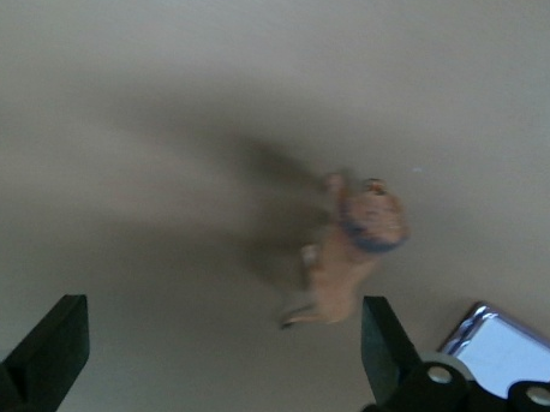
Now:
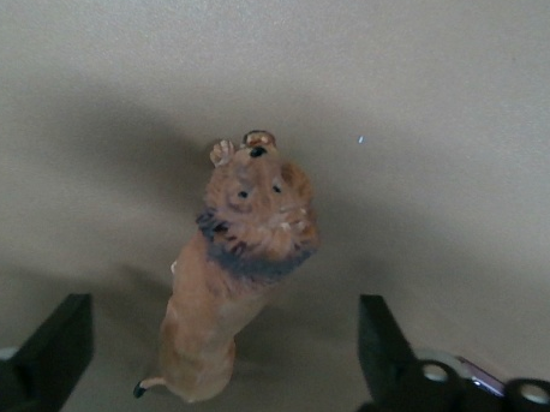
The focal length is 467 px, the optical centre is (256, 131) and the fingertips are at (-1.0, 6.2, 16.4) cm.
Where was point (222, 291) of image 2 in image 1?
[357, 260]
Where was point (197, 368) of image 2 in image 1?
[338, 302]
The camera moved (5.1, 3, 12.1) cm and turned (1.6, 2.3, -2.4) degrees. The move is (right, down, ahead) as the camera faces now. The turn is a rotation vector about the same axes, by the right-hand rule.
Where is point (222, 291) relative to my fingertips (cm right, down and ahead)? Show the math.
Same point in image 1: (357, 260)
Lens distortion: small
Without the rotation = (357, 260) rotated by (-1.6, -2.3, 2.4) degrees = (333, 277)
Disparity in x = 333 - 222 = 111 px
Pixels from centre = 333 - 256 = 77 px
Depth = (focal length · move right - pixels from centre · move ahead) / disparity = (467 · 5.1 - 77 · 12.1) / 111 = (2381.7 - 931.7) / 111 = 1450 / 111 = 13.1 cm
Right of the camera = (x - centre x) · depth / focal length = (222 - 256) · 13.1 / 467 = -1.0 cm
Down from the camera = (y - centre y) · depth / focal length = (291 - 131) · 13.1 / 467 = 4.5 cm
From the fingertips = (right, down, depth) - fingertips = (-1.0, 4.5, 13.1) - (-1.0, 6.2, 16.4) = (0.0, -1.7, -3.3) cm
Between the fingers? no
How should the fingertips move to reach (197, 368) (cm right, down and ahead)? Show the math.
Same point in image 1: (338, 302)
Lens distortion: small
Without the rotation = (338, 302) rotated by (-1.6, -2.3, 2.4) degrees = (312, 319)
Disparity in x = 312 - 197 = 115 px
Pixels from centre = 312 - 256 = 56 px
Depth = (focal length · move right - pixels from centre · move ahead) / disparity = (467 · 5.1 - 56 · 12.1) / 115 = (2381.7 - 677.6) / 115 = 1704.1 / 115 = 14.8 cm
Right of the camera = (x - centre x) · depth / focal length = (197 - 256) · 14.8 / 467 = -1.9 cm
Down from the camera = (y - centre y) · depth / focal length = (368 - 131) · 14.8 / 467 = 7.5 cm
From the fingertips = (right, down, depth) - fingertips = (-1.9, 7.5, 14.8) - (-1.0, 6.2, 16.4) = (-0.9, 1.3, -1.6) cm
Between the fingers? maybe
